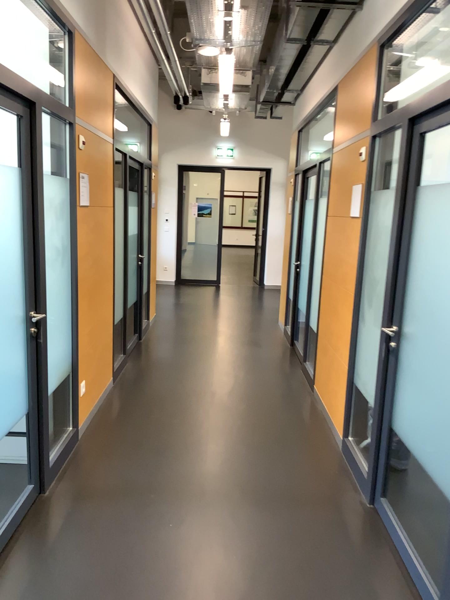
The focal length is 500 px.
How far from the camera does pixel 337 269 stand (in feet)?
12.0

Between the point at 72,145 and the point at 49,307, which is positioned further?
the point at 72,145

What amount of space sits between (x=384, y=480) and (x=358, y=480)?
0.27 meters

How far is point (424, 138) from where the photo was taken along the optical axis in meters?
2.30

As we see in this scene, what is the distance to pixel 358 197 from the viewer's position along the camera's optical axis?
11.3ft

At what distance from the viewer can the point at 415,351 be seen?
7.62 ft

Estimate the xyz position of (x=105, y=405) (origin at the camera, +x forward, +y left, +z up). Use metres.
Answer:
(3.91, 0.93, -0.88)

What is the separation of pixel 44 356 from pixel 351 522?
185 centimetres

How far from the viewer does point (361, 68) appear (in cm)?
334

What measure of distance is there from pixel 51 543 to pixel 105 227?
2199 millimetres

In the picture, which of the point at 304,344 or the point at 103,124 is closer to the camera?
the point at 103,124

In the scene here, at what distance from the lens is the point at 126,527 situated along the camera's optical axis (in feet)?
8.10

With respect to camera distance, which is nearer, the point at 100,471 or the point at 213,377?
the point at 100,471

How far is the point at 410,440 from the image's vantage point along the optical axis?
2340 millimetres

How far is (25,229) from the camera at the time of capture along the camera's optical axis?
2.47 metres

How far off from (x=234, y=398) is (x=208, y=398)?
0.22m

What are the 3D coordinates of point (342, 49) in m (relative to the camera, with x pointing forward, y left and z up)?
(3.82, -0.91, 1.87)

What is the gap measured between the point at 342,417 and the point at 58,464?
1871 millimetres

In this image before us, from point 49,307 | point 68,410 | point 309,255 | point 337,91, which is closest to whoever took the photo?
point 49,307

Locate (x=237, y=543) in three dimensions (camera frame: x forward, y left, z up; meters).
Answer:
(2.38, -0.06, -1.20)

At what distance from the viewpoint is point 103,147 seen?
3551 mm

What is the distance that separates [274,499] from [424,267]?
1493 millimetres

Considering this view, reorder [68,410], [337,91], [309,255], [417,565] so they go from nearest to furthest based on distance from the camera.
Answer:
[417,565] < [68,410] < [337,91] < [309,255]
